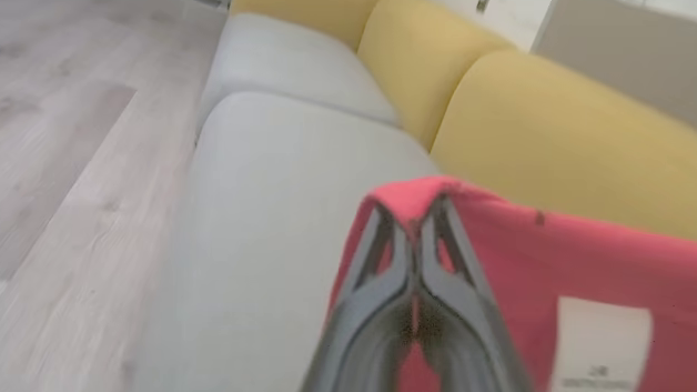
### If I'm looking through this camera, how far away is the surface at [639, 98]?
around 1140 mm

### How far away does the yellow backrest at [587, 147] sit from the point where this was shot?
around 896 mm

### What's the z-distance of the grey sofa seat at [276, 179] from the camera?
around 899 mm

